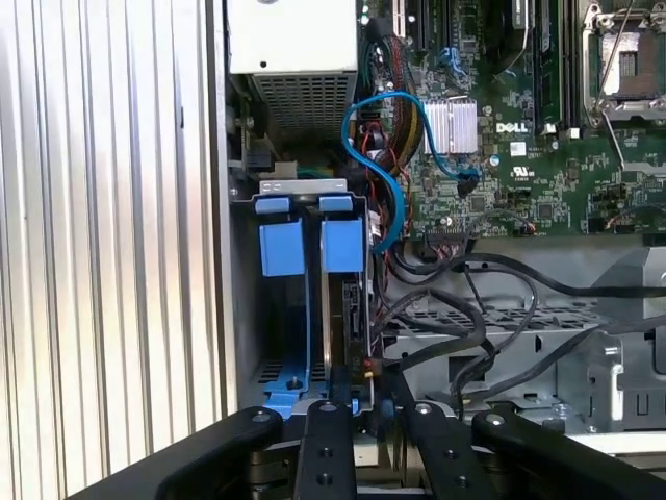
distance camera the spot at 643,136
That's 34.6 centimeters.
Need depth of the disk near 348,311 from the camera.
21.5 centimeters or so.
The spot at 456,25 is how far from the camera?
It's about 33.9 centimeters away.
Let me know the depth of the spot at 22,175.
It's roughly 35.6 centimeters from the lens.
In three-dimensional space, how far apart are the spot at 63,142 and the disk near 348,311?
Approximately 30.9 centimeters.
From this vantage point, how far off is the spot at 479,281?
Approximately 35.6 centimeters.
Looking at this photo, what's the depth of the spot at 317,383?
Somewhere near 24.0 centimeters.
